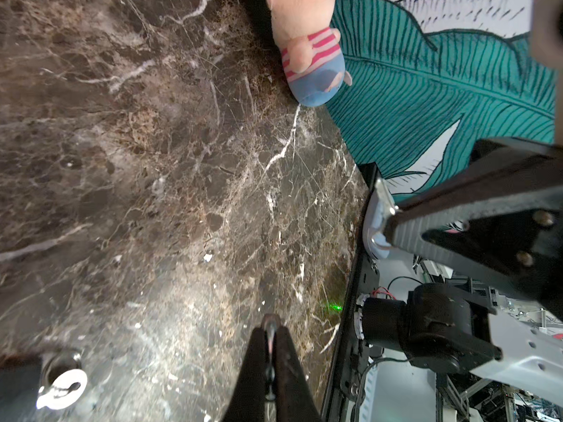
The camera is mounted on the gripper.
1. need distance point (62,108) to point (91,140)
(in cm)
2.2 cm
2. how far away is point (430,314) from the camera in this shot
(in cm)
28.7 cm
3. What's the camera depth reading for point (91,140) (cm)?
14.9 cm
